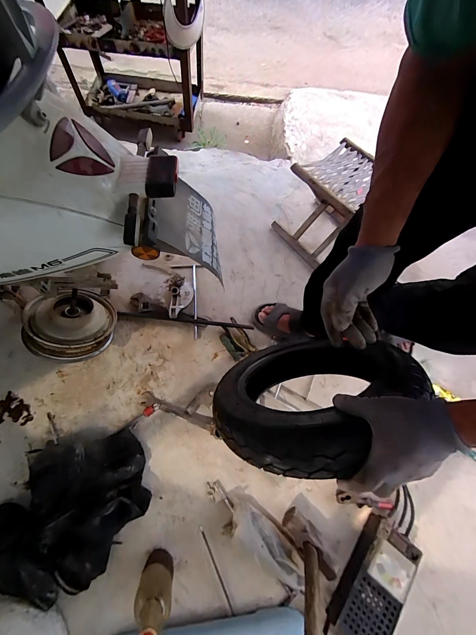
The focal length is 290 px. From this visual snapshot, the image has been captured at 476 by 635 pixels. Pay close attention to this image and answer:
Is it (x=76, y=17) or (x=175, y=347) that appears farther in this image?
(x=76, y=17)

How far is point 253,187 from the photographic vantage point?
3.935ft

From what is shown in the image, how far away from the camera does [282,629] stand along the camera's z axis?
0.79 meters

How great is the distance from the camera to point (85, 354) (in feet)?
2.67

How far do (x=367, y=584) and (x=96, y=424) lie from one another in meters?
0.77

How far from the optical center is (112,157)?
0.48 meters

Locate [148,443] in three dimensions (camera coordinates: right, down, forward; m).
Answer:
(-0.272, 0.352, 0.890)

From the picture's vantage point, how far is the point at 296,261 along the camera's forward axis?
1.08 m

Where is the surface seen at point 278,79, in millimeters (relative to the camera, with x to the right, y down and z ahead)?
(268, -1595, 1721)

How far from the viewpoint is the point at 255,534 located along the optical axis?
0.83 meters

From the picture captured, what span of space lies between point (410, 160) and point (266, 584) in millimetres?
977

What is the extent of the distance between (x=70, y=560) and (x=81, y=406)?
346 mm

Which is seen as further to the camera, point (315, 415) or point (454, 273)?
point (454, 273)

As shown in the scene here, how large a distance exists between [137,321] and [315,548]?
761 millimetres

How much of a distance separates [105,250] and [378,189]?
1.560 feet

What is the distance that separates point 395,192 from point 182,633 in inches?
39.75

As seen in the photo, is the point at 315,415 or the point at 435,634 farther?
the point at 435,634

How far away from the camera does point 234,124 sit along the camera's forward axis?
1592mm

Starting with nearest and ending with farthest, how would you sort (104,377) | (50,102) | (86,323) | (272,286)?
(50,102)
(86,323)
(104,377)
(272,286)

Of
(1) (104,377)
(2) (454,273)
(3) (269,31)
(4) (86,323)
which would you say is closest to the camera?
(4) (86,323)

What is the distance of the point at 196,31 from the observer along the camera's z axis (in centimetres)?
101.5

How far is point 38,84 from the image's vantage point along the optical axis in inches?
12.56

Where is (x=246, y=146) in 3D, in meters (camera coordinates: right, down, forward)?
(0.047, -1.012, 1.552)
